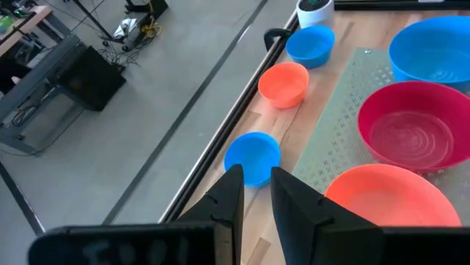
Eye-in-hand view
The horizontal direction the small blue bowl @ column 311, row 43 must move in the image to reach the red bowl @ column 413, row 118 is right.
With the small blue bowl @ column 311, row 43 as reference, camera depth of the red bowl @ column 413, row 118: closer.
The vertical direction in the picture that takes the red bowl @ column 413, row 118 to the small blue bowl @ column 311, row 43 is up.
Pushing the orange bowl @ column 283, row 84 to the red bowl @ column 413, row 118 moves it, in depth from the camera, closer
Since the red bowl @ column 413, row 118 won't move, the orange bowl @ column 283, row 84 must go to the right in the image to meet it.
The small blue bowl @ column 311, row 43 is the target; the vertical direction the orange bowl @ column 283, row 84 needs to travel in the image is up.
